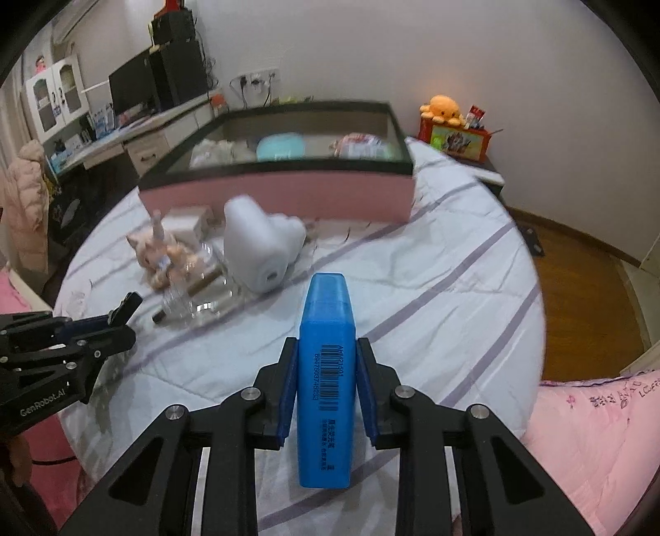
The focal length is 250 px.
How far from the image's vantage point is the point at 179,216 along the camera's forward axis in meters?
0.212

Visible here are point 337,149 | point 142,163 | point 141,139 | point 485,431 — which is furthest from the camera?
point 142,163

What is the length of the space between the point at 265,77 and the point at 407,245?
1373 mm

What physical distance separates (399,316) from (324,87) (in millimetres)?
1328

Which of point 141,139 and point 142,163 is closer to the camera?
point 141,139

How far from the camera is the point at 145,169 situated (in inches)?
37.43

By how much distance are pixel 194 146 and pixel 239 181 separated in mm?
181

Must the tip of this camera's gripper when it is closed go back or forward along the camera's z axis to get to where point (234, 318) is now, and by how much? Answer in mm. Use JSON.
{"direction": "forward", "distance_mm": 32}

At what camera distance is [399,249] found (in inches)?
7.46

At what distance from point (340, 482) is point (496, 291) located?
16.2cm

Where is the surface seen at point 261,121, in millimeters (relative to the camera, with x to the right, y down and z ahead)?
(-104, -266, 348)

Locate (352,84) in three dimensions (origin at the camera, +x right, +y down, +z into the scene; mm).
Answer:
(134, -985, 975)

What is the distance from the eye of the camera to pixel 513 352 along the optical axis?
12.8cm

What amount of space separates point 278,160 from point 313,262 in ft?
0.284

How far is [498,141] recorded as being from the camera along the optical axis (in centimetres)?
98.5

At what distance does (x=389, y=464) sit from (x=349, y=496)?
0.084 ft

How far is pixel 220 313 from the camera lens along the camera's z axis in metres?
0.162

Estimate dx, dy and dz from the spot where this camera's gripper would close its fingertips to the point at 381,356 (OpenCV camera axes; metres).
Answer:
(0.031, 0.005, 0.009)

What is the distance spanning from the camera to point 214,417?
0.067 m

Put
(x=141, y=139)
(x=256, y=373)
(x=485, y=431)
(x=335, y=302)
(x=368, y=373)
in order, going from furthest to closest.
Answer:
(x=141, y=139), (x=256, y=373), (x=335, y=302), (x=368, y=373), (x=485, y=431)

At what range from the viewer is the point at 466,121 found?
3.015 feet

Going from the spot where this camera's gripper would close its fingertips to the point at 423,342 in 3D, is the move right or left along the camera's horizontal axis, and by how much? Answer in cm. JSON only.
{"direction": "right", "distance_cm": 5.7}

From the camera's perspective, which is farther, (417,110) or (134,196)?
(417,110)

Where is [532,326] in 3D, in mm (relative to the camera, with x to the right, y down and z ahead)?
(152, 32, 138)

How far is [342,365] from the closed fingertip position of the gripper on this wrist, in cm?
3.0

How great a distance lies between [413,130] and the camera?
3.630ft

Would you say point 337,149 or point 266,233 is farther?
point 337,149
